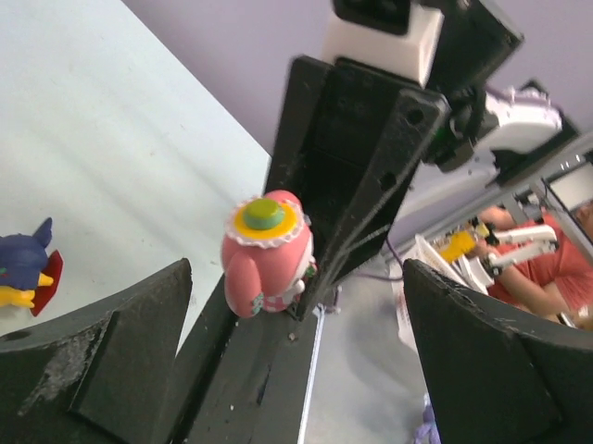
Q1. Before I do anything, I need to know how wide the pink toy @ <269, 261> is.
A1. ~39 mm

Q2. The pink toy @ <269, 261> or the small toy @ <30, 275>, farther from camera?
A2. the small toy

